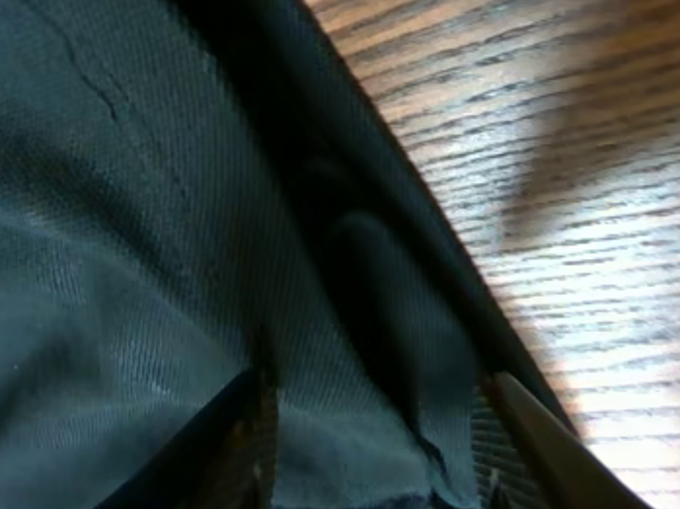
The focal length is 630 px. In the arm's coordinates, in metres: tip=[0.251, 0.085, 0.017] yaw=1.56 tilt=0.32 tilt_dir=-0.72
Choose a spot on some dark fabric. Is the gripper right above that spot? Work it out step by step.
Dark fabric: pixel (86, 178)
Going straight down, the gripper lands at: (398, 298)
Gap right in the image ~ -0.056 m
Gap up in the image ~ 0.016 m
Image right, in the arm's axes = (cos(yaw), sin(yaw)) = (cos(1.56), sin(1.56)) = (0.011, 1.000)
Image up, in the arm's axes = (-sin(yaw), cos(yaw)) = (-1.000, 0.011)
Move = gap right * image right + gap up * image up = -0.056 * (0.011, 1.000) + 0.016 * (-1.000, 0.011) = (-0.017, -0.056) m
Target = tip + move = (0.251, 0.085) + (-0.017, -0.056) = (0.234, 0.029) m
Distance to move = sqrt((-0.017)**2 + (-0.056)**2) = 0.059 m
Lined up (within 0.02 m)? 0.059 >= 0.02, so no
